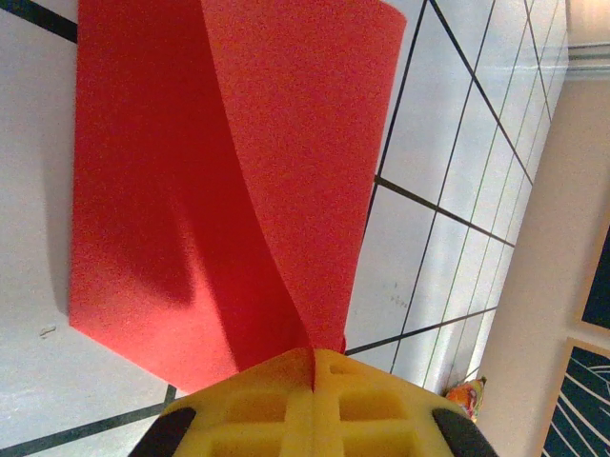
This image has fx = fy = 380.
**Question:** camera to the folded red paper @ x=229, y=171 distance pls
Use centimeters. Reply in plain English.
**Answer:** Along the camera's viewing axis, the folded red paper @ x=229, y=171 is 11.7 cm out.

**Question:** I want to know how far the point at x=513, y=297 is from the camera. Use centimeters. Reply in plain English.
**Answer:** Along the camera's viewing axis, the point at x=513, y=297 is 63.4 cm out.

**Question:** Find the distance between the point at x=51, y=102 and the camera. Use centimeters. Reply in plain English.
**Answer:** The depth of the point at x=51, y=102 is 8.1 cm.

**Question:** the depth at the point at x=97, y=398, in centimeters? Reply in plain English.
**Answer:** The scene depth at the point at x=97, y=398 is 10.5 cm.

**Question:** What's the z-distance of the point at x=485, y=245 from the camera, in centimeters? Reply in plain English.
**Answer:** Looking through the camera, the point at x=485, y=245 is about 43.1 cm away.

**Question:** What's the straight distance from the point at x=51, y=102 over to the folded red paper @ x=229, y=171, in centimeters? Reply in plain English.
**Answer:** The point at x=51, y=102 and the folded red paper @ x=229, y=171 are 4.9 cm apart.

